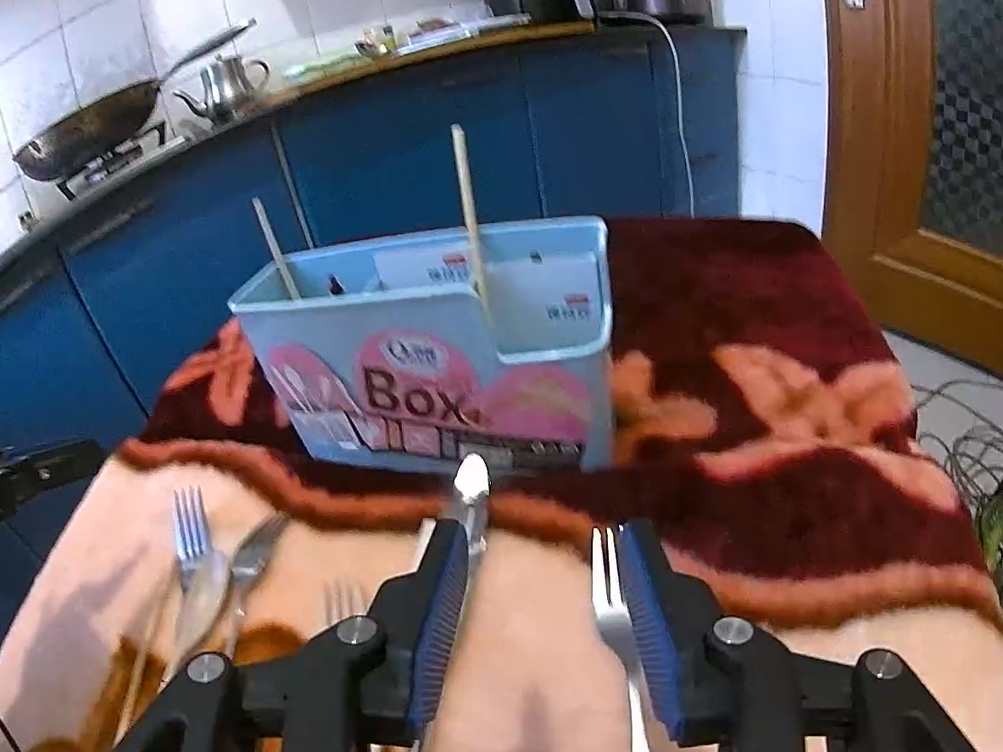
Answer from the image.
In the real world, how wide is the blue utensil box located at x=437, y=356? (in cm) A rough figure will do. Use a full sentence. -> The estimated width of the blue utensil box located at x=437, y=356 is 12 cm.
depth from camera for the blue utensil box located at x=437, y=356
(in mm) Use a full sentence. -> Seen from the camera, the blue utensil box located at x=437, y=356 lies at a depth of 222 mm.
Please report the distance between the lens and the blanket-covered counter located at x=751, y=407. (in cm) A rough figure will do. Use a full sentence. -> The camera sees the blanket-covered counter located at x=751, y=407 at a depth of 28 cm.
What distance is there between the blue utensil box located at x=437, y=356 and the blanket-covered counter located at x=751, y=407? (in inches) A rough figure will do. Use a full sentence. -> The blue utensil box located at x=437, y=356 and the blanket-covered counter located at x=751, y=407 are 7 in apart.
